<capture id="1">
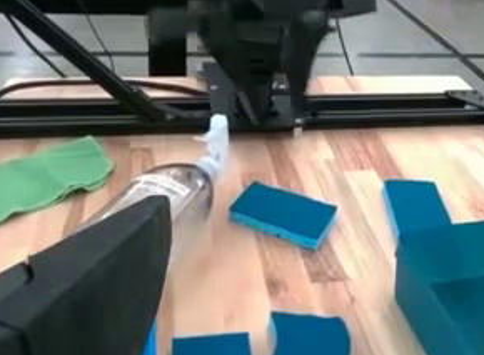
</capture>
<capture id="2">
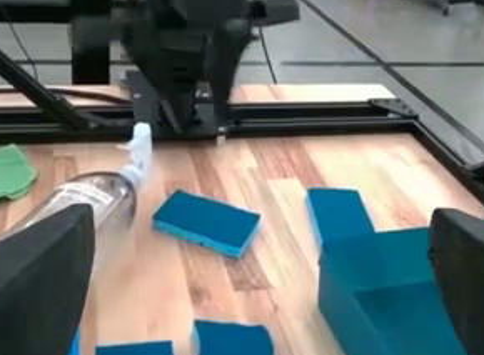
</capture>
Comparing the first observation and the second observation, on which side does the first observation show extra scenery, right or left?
left
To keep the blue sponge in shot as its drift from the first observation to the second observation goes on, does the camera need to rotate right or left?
left
